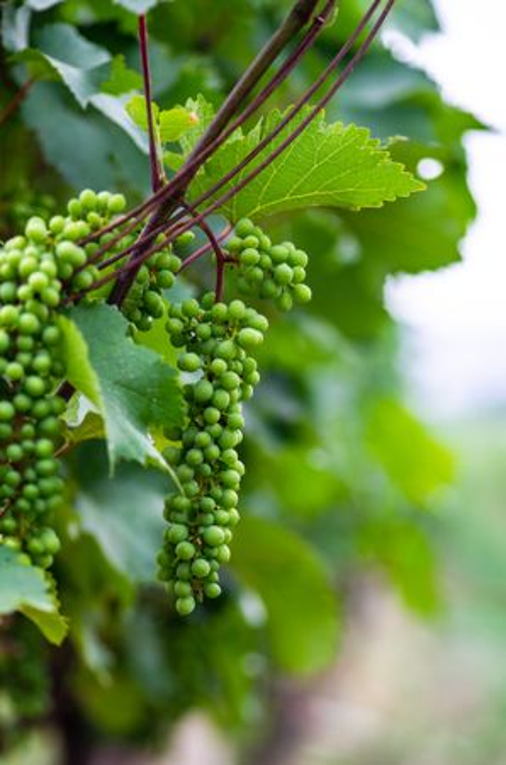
The bunch of green grapes at (206, 442) — depth in millimetres? 726 millimeters
Measure the green grape leaf at (309, 170) to the grape stem at (150, 109), straight line. Measure in millimetres. 78 millimeters
What's the distance from my viewpoint to the grape stem at (150, 109) in millimetres? 754 millimeters
Tell me the distance between the camera and the surface at (352, 172). Measure in millimetres. 781 millimeters
What's the depth to the green grape leaf at (309, 170) in millimetres? 780 millimeters
Depth of the surface at (233, 323) from the viewer in millimetres? 745 millimeters
